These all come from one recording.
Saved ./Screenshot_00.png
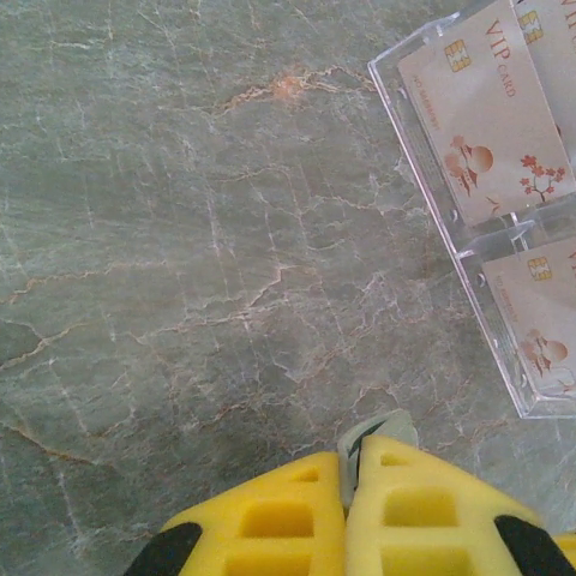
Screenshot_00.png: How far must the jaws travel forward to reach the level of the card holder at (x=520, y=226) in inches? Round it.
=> approx. 6 inches
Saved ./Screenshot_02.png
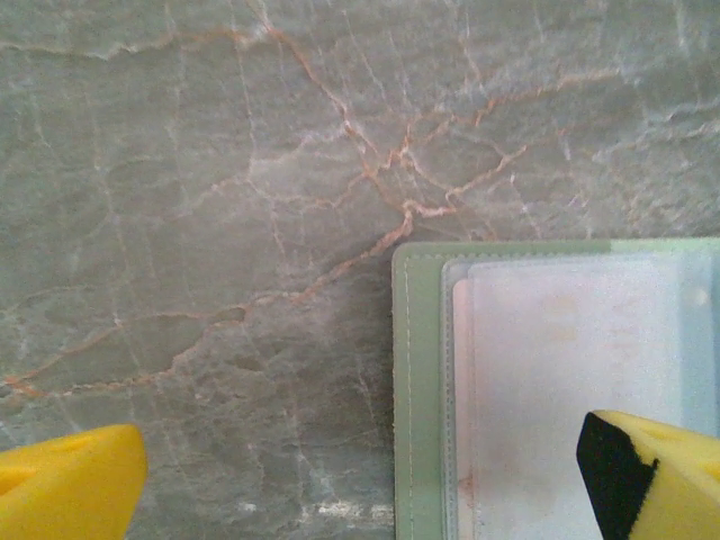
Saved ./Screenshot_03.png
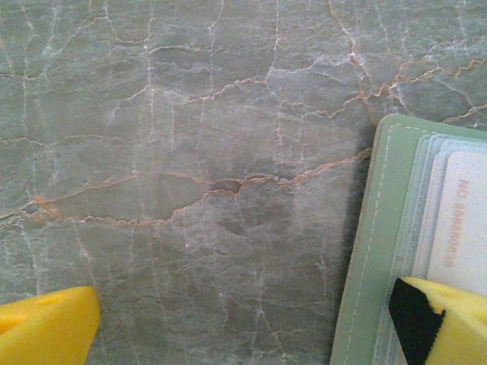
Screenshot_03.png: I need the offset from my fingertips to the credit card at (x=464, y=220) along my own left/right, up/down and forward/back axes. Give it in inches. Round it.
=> 3 inches to the right / 1 inch up / 0 inches forward
